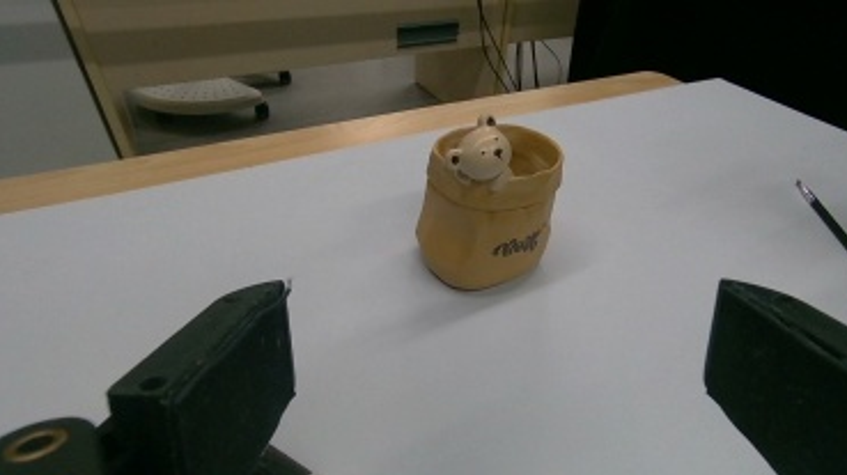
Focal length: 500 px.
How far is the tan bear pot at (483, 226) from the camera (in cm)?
29.8
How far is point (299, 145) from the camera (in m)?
0.481
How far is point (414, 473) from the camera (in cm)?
21.9
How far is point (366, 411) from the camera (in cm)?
24.1
